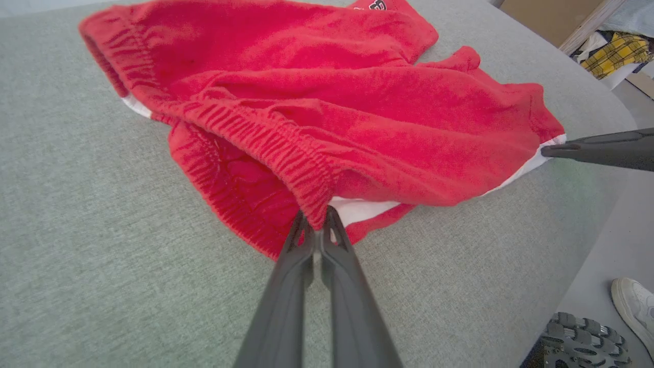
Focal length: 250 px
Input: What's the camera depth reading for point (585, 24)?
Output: 75.3 centimetres
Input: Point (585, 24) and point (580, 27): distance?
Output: 2.7 centimetres
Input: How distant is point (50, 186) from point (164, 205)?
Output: 6.3 centimetres
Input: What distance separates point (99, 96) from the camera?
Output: 16.8 centimetres
